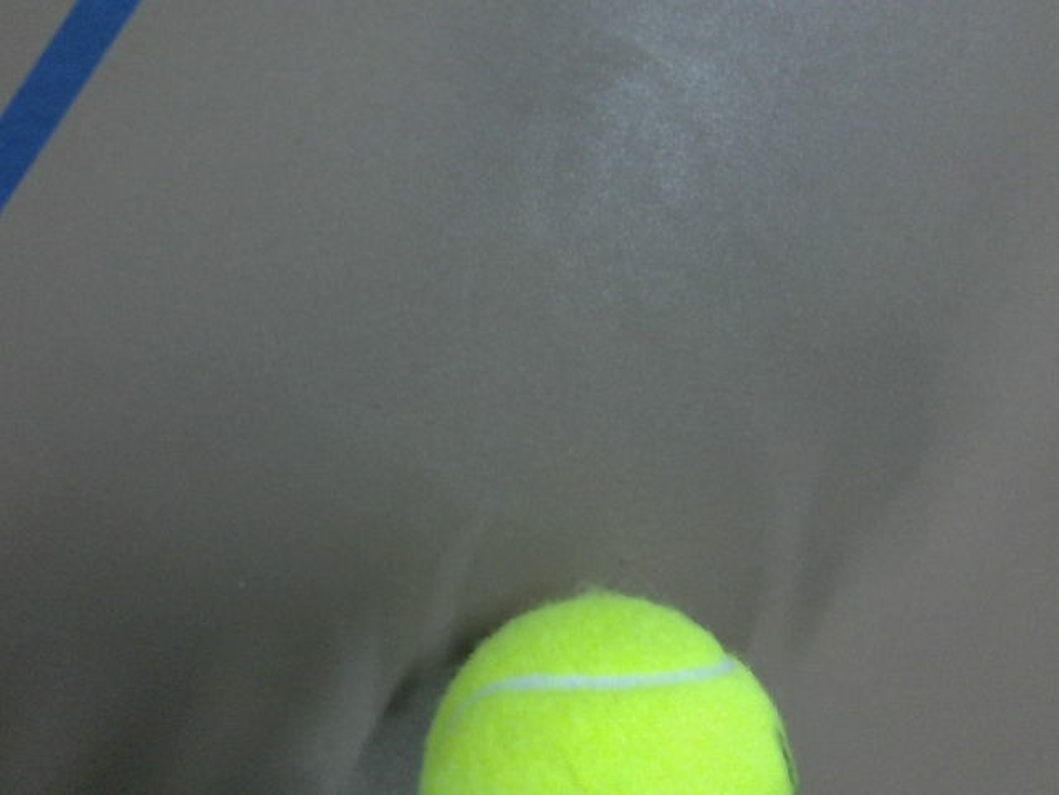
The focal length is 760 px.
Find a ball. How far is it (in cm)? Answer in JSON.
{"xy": [601, 691], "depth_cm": 12.3}
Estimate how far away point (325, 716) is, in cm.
17.1
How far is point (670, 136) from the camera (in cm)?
17.6
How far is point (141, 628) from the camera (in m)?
0.165
